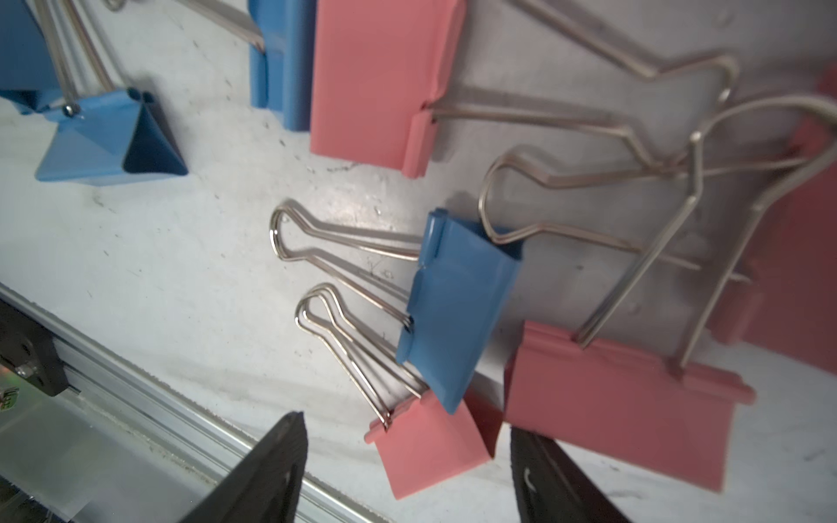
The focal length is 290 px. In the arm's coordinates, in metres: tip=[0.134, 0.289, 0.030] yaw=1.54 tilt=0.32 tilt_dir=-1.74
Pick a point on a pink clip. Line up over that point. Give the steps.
Pink clip: at (434, 452)
Spot straight below the gripper: (418, 403)
Gap right in the picture ~ 0.007 m
Gap up in the picture ~ -0.014 m
Picture right, in the arm's axes = (cos(yaw), sin(yaw)) = (cos(1.54), sin(1.54)) = (0.031, 1.000)
Picture up, in the arm's axes = (-sin(yaw), cos(yaw)) = (-1.000, 0.031)
Move = gap right * picture right + gap up * picture up = 0.007 * (0.031, 1.000) + (-0.014) * (-1.000, 0.031) = (0.014, 0.007) m
Goal = tip + move = (0.134, 0.289) + (0.014, 0.007) = (0.148, 0.296) m
Length of the move = sqrt(0.014**2 + 0.007**2) = 0.016 m
Lined up to begin with (within 0.02 m)? 0.016 < 0.02, so yes
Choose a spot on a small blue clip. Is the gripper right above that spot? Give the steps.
Small blue clip: at (457, 307)
Spot straight below the gripper: (418, 403)
Gap right in the picture ~ 0.012 m
Gap up in the picture ~ 0.044 m
Picture right, in the arm's axes = (cos(yaw), sin(yaw)) = (cos(1.54), sin(1.54)) = (0.031, 1.000)
Picture up, in the arm's axes = (-sin(yaw), cos(yaw)) = (-1.000, 0.031)
Move = gap right * picture right + gap up * picture up = 0.012 * (0.031, 1.000) + 0.044 * (-1.000, 0.031) = (-0.044, 0.013) m
Goal = tip + move = (0.134, 0.289) + (-0.044, 0.013) = (0.090, 0.302) m
Length of the move = sqrt((-0.044)**2 + 0.013**2) = 0.046 m
Lined up (within 0.02 m)? 0.046 >= 0.02, so no
